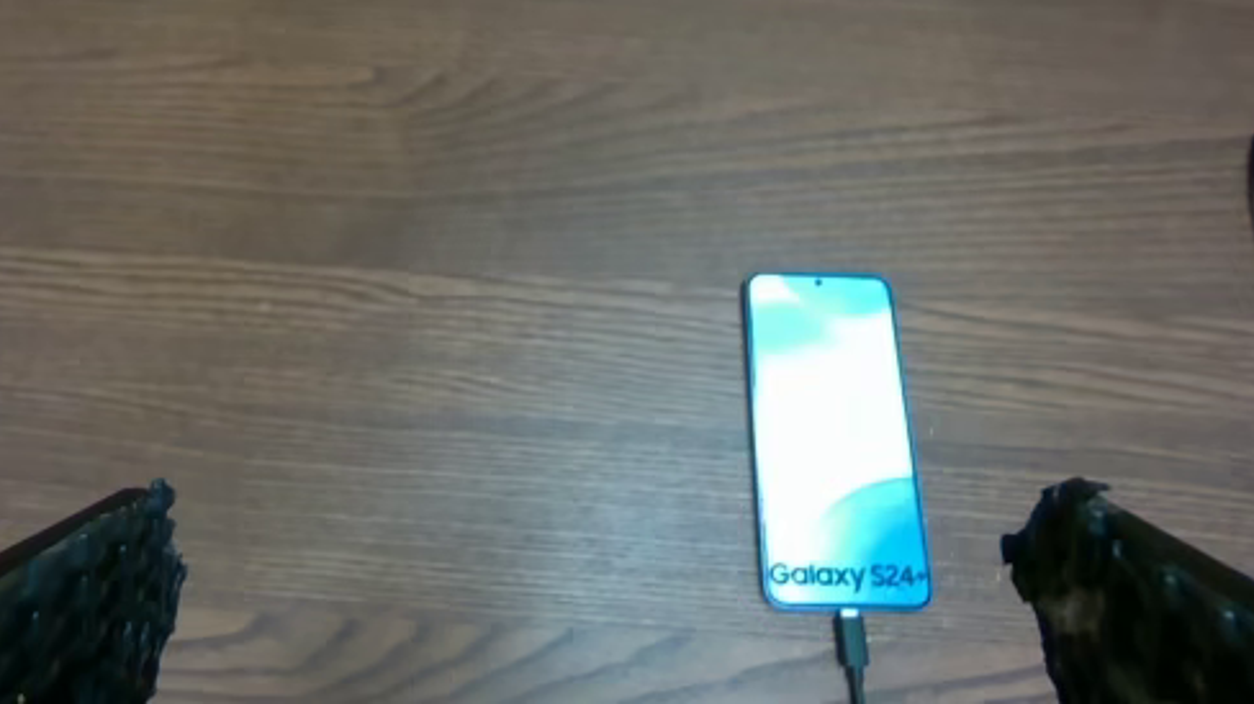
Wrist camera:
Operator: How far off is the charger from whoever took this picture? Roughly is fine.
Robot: From where the picture was taken, the charger is about 36 cm away.
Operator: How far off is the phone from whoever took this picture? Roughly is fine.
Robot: From where the picture was taken, the phone is about 40 cm away.
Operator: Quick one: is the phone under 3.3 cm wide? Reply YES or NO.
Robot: NO
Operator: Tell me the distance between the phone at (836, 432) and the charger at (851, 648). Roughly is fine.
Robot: A string stretched from the phone to the charger would measure 9 cm.
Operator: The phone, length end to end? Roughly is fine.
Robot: Taking its longest dimension, the phone measures about 15 cm.
